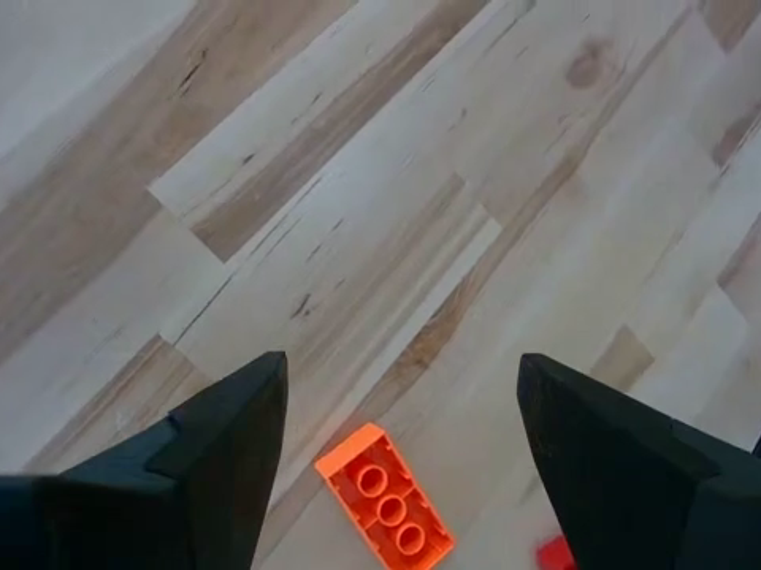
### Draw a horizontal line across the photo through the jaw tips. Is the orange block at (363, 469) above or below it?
below

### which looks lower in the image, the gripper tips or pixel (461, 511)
pixel (461, 511)

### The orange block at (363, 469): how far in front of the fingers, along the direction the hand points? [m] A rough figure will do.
0.08

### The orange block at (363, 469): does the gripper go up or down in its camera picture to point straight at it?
down

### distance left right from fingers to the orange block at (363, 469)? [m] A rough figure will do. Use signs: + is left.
0.01

